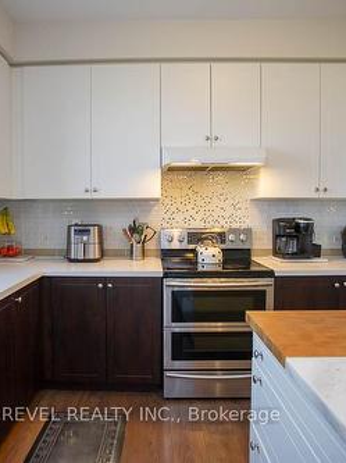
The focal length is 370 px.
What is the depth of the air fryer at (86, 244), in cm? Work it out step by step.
Opposite edges: (84, 223), (84, 262)
Physical size ~ 28.9 cm
Size in the image = 262 - 223 = 39 px
Depth = focal length * physical size / size in the image = 370 * 28.9 / 39 = 274.2 cm
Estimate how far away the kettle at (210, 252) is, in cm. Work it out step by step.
Opposite edges: (208, 234), (208, 270)
Physical size ~ 25.2 cm
Size in the image = 270 - 234 = 36 px
Depth = focal length * physical size / size in the image = 370 * 25.2 / 36 = 259.0 cm
